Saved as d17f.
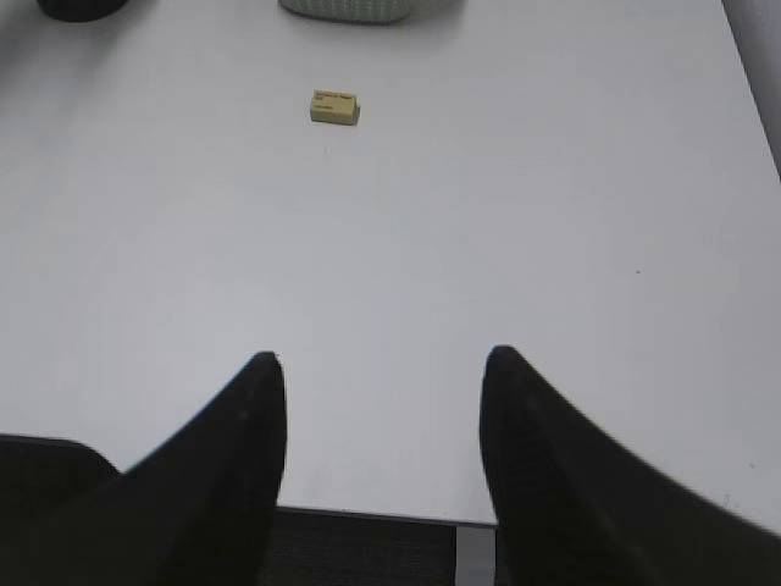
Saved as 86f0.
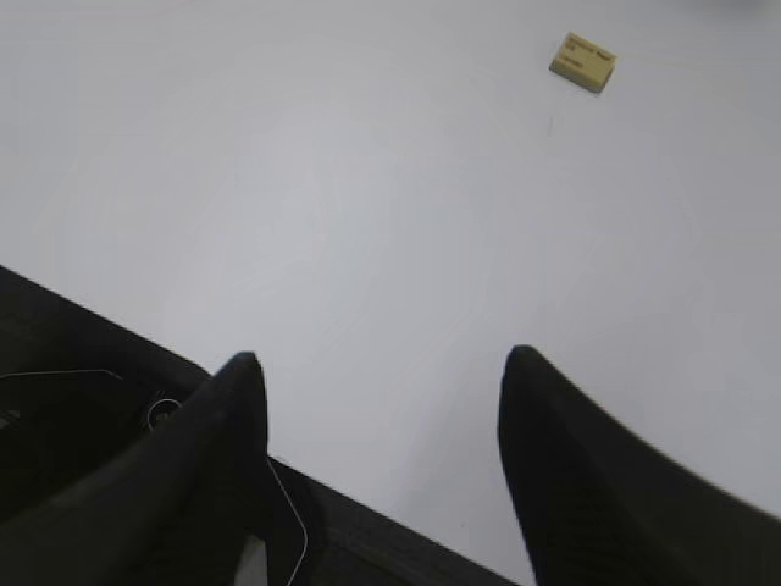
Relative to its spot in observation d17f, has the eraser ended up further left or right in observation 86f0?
Right.
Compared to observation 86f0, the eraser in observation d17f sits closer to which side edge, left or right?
Left.
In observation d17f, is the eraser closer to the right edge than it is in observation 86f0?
No.
